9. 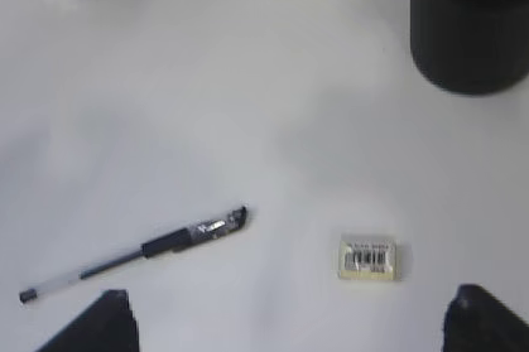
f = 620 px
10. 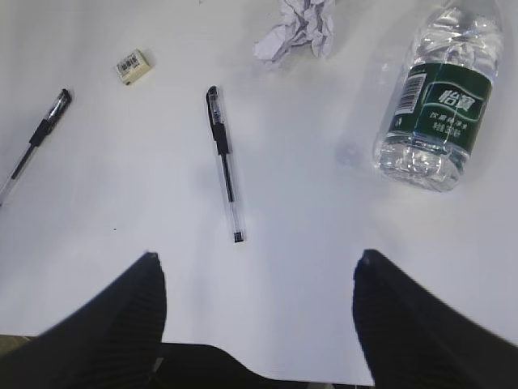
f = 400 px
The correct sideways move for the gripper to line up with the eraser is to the left.
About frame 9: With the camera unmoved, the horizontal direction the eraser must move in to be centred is left.
